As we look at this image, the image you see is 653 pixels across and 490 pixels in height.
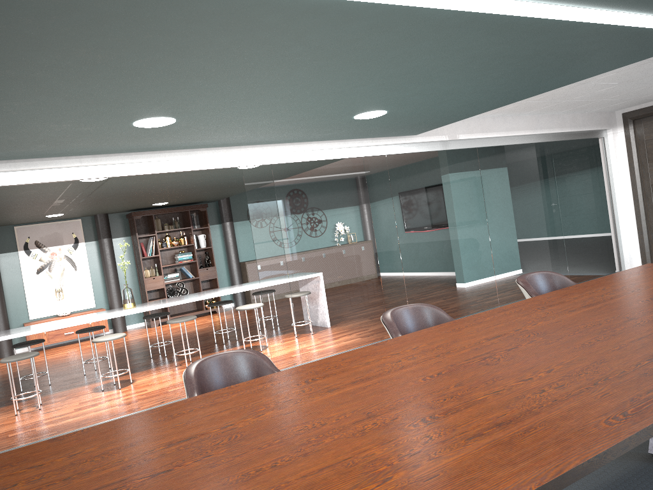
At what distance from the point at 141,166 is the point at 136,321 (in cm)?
622

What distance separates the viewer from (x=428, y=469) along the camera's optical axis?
49.4 inches

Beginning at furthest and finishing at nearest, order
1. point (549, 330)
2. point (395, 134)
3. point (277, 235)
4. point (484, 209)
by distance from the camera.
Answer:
point (484, 209)
point (395, 134)
point (277, 235)
point (549, 330)

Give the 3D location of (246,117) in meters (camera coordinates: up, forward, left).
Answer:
(0.81, 3.62, 0.51)

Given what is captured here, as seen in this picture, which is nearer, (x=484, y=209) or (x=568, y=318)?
(x=568, y=318)

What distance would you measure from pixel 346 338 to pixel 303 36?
11.4ft

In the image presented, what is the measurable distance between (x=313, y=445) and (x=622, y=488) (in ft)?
5.34

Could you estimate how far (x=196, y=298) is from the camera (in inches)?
247

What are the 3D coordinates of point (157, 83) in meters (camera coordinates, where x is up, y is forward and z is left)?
(0.74, 2.58, 0.77)

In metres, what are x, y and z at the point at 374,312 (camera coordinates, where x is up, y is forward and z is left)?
(-0.65, 5.45, -0.46)

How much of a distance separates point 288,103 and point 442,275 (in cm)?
313

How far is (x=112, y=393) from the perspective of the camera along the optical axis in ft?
17.7

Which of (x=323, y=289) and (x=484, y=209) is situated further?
(x=484, y=209)

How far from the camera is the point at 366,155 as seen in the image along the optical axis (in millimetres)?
5466

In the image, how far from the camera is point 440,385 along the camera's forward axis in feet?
6.04

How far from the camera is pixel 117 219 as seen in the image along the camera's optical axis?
987cm

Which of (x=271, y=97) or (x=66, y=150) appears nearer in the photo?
(x=271, y=97)

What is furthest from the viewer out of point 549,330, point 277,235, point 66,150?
point 277,235

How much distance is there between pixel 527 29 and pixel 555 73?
1.23 meters

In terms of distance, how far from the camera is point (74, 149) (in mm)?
3801

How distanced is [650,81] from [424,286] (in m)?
2.99

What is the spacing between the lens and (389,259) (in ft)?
18.3

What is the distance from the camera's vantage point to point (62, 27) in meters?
1.82
